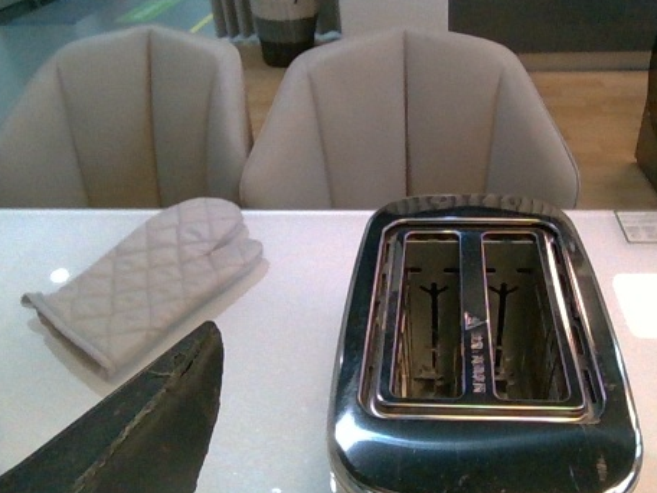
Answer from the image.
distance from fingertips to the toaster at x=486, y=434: 18 centimeters
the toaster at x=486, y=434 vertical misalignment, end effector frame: down 15 centimeters
